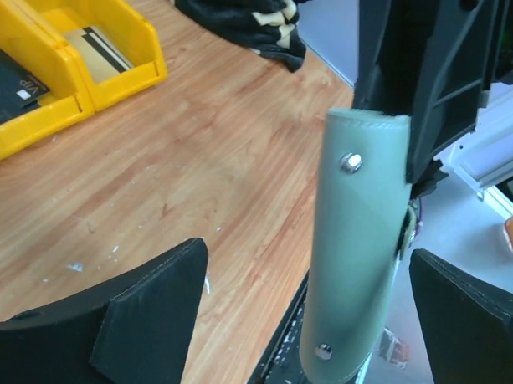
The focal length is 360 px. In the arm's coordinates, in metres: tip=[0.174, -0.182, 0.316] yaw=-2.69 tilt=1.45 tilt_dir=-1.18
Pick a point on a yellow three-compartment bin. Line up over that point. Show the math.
Yellow three-compartment bin: at (25, 25)
Going straight down, the gripper lands at: (305, 249)
Gap right in the image ≈ -0.223 m
Gap up in the image ≈ 0.290 m
Image right, in the arm's axes = (cos(yaw), sin(yaw)) = (cos(-2.69), sin(-2.69)) = (-0.900, -0.436)
Image up, in the arm's axes = (-sin(yaw), cos(yaw)) = (0.436, -0.900)
Move = gap right * image right + gap up * image up = -0.223 * (-0.900, -0.436) + 0.290 * (0.436, -0.900) = (0.327, -0.164) m
Target = tip + move = (0.174, -0.182) + (0.327, -0.164) = (0.501, -0.346) m
Length of the move = sqrt(0.327^2 + (-0.164)^2) = 0.366 m
Lined up to begin with (within 0.02 m)? 0.366 >= 0.02, so no
